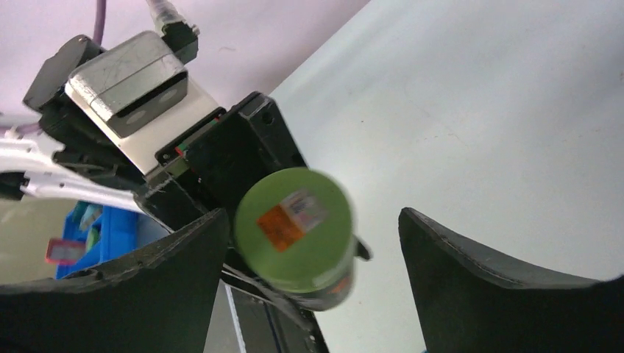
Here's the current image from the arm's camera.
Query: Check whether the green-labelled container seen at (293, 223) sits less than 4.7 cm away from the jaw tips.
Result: Yes
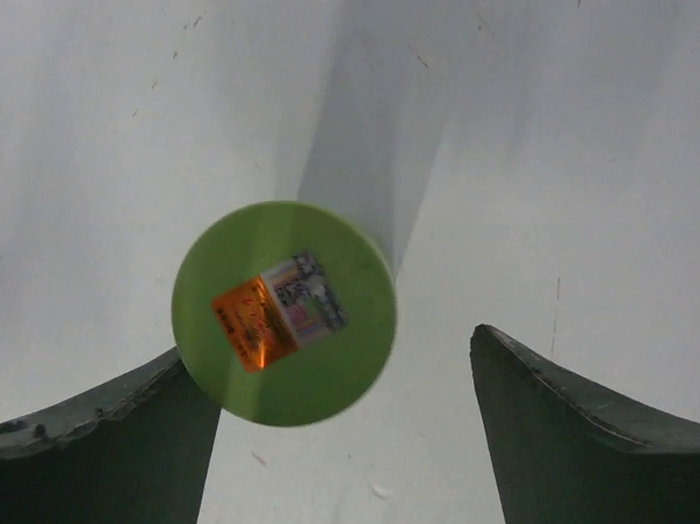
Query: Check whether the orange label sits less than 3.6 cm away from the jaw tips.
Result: No
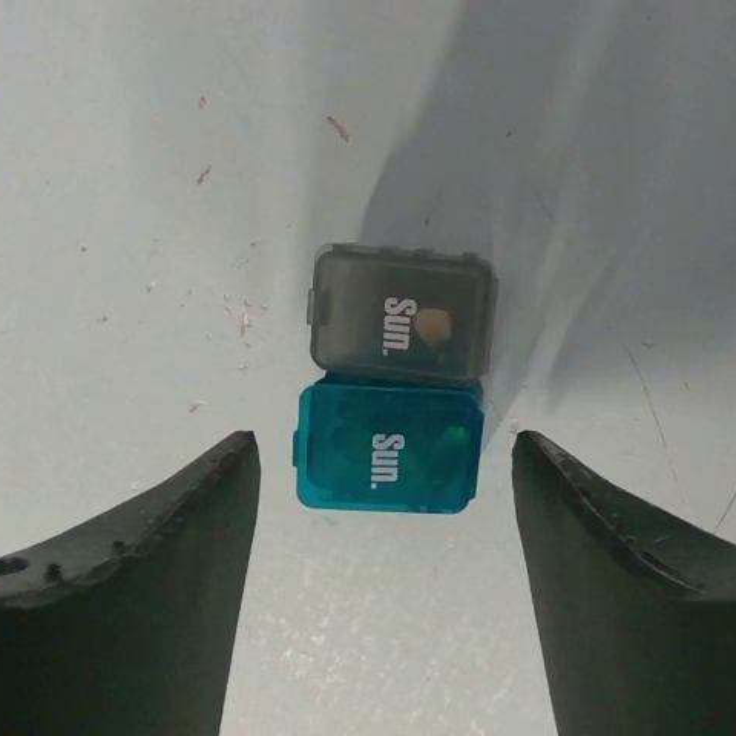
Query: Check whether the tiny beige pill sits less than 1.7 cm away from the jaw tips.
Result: No
